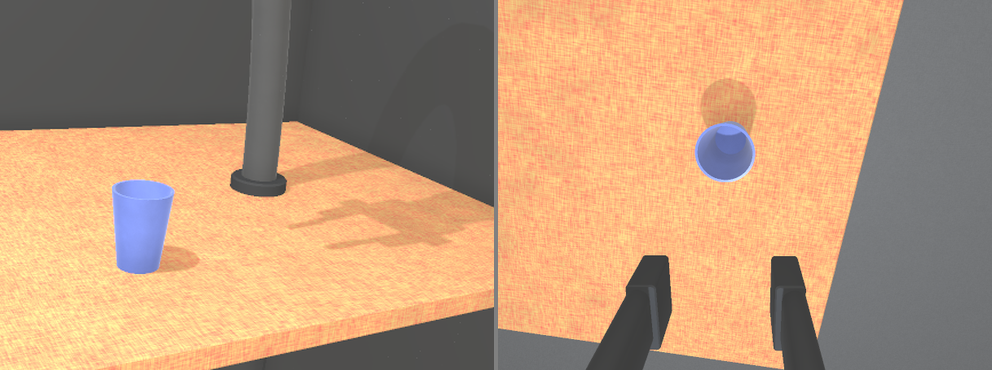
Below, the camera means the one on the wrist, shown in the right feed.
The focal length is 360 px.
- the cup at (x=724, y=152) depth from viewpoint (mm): 508
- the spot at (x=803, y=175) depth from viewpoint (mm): 519
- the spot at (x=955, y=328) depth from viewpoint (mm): 1444
